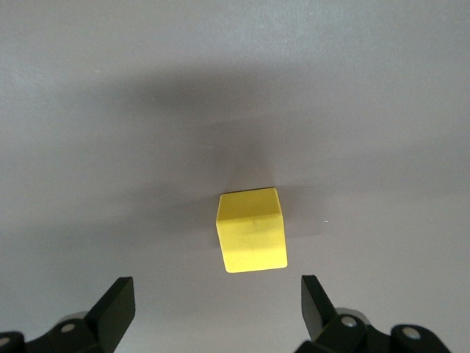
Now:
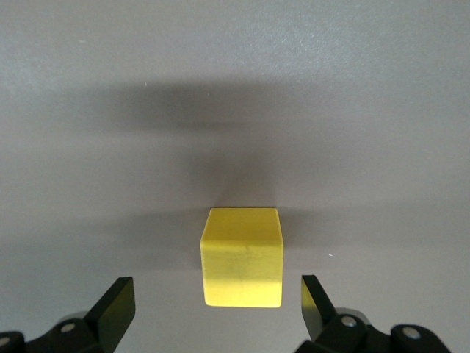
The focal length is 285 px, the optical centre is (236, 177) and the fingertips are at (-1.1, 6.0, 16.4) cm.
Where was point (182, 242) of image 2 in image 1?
[200, 225]
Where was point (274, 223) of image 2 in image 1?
[274, 201]
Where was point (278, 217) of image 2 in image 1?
[277, 195]
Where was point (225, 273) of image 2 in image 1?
[239, 245]
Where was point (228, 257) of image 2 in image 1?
[239, 232]
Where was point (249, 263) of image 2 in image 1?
[257, 234]
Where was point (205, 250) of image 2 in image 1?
[220, 228]
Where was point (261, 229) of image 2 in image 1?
[263, 206]
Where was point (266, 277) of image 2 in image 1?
[272, 244]
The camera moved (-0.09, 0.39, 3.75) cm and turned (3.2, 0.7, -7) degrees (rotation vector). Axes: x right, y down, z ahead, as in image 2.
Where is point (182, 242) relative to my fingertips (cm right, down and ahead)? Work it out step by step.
In image 1: (200, 225)
Lens distortion: small
Corrected for the turn = (200, 225) rotated by (-3.2, -0.7, 7) degrees = (189, 237)
Shift in x = 189 - 182 = 7 px, too small to triangulate
Depth ≈ 22.0 cm
Right of the camera = (x - centre x) * depth / focal length = (182 - 236) * 22.0 / 285 = -4.2 cm
Down from the camera = (y - centre y) * depth / focal length = (242 - 177) * 22.0 / 285 = 5.0 cm
From the fingertips = (right, down, depth) - fingertips = (-4.2, 5.0, 22.0) - (-1.1, 6.0, 16.4) = (-3.1, -1.0, 5.6) cm
Between the fingers? no
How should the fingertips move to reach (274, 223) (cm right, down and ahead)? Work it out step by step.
In image 1: (274, 201)
Lens distortion: small
Corrected for the turn = (274, 201) rotated by (-3.2, -0.7, 7) degrees = (267, 221)
Shift in x = 267 - 274 = -7 px, too small to triangulate
Depth ≈ 18.1 cm
Right of the camera = (x - centre x) * depth / focal length = (274 - 236) * 18.1 / 285 = 2.4 cm
Down from the camera = (y - centre y) * depth / focal length = (223 - 177) * 18.1 / 285 = 2.9 cm
From the fingertips = (right, down, depth) - fingertips = (2.4, 2.9, 18.1) - (-1.1, 6.0, 16.4) = (3.5, -3.1, 1.7) cm
Between the fingers? no
